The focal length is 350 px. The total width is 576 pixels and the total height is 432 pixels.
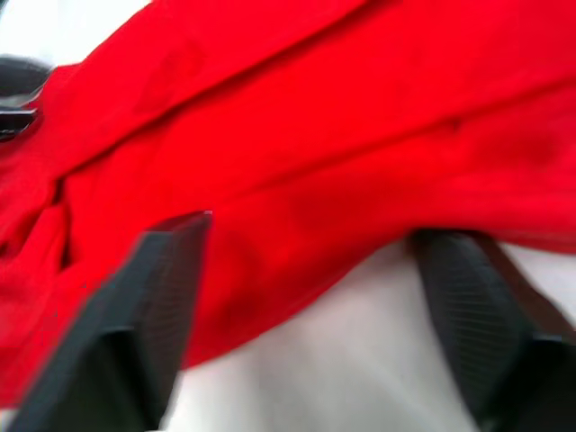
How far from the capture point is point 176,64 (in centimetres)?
16.5

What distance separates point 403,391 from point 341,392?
17 millimetres

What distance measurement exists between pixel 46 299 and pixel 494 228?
0.614 ft

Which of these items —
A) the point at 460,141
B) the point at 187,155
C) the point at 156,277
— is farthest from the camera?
the point at 187,155

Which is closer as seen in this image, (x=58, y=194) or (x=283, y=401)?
(x=283, y=401)

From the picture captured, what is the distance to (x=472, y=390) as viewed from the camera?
0.220 feet

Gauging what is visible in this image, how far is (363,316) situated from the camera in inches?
3.75

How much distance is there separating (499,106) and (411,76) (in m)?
0.025

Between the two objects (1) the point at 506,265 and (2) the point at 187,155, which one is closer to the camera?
(1) the point at 506,265

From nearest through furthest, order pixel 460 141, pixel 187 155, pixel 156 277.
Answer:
pixel 156 277, pixel 460 141, pixel 187 155

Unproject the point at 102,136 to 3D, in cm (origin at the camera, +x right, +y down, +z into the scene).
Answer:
(-9.7, -4.0, 18.2)

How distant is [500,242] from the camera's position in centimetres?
7.8

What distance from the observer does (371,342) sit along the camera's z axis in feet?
0.304

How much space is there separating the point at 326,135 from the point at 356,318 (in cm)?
5.4

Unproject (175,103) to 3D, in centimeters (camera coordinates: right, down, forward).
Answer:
(-5.0, -4.9, 15.6)

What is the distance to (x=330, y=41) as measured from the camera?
0.116m

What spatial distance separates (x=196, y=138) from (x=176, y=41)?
0.191 feet

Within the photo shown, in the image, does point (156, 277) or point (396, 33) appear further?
point (396, 33)

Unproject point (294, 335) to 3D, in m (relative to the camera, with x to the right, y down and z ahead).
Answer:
(0.002, 0.035, 0.102)

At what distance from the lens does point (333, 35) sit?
0.379 ft

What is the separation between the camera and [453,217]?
0.075 m

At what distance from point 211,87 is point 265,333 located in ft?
0.327

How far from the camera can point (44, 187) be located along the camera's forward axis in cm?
19.7
